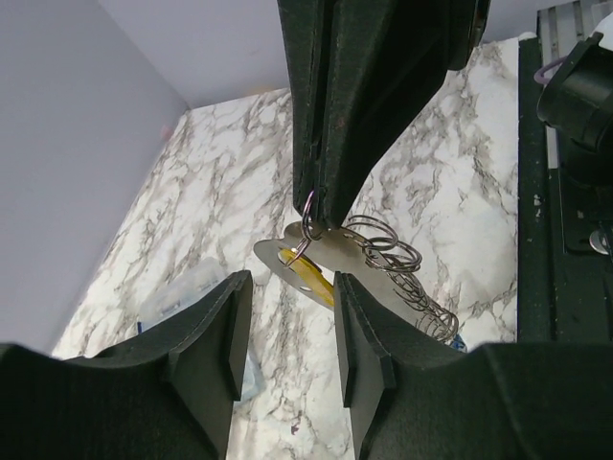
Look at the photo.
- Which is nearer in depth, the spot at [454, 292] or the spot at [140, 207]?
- the spot at [454, 292]
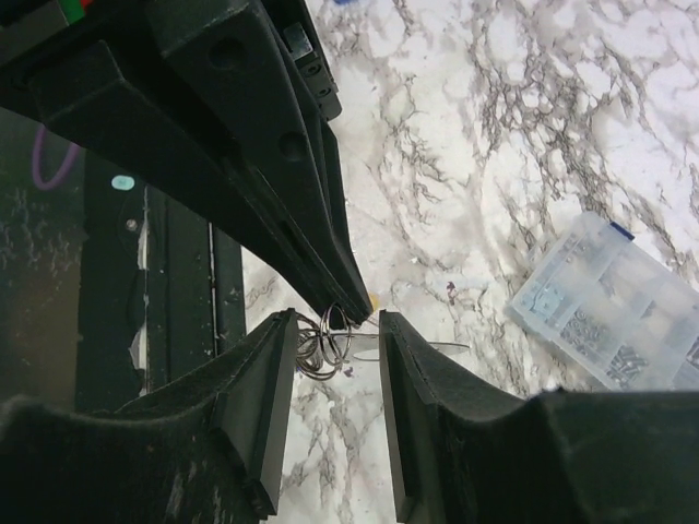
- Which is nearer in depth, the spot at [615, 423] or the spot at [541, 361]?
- the spot at [615, 423]
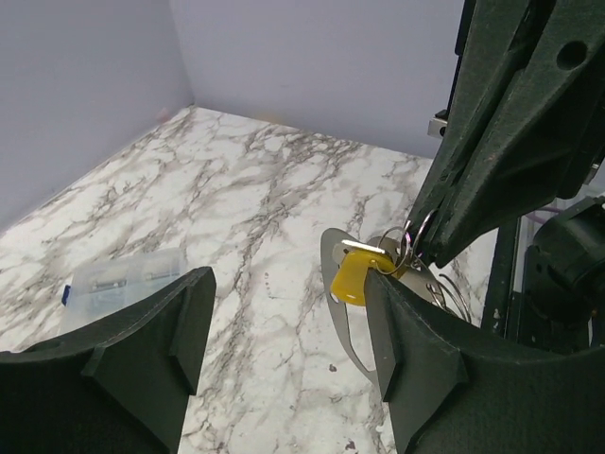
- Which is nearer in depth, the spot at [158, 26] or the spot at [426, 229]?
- the spot at [426, 229]
